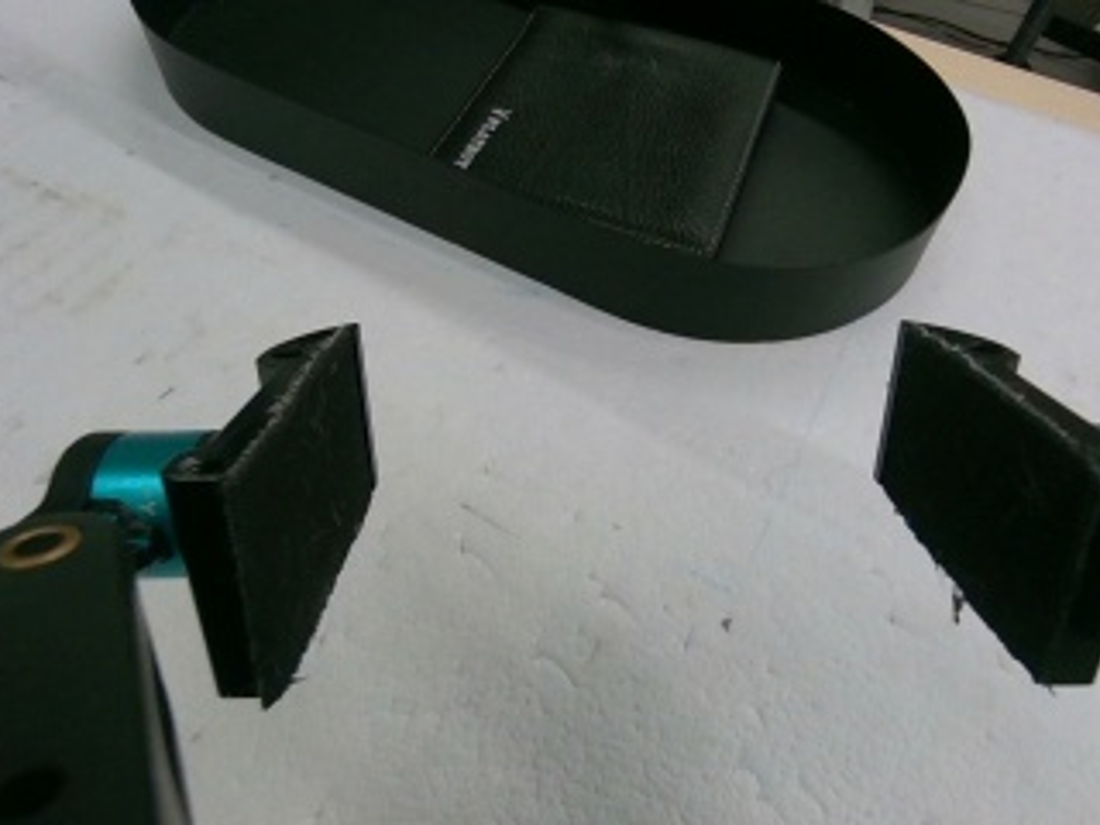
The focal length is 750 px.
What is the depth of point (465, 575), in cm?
16.6
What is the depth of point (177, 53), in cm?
23.0
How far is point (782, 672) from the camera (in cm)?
15.9
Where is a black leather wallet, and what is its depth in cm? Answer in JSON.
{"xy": [620, 132], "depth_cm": 24.3}
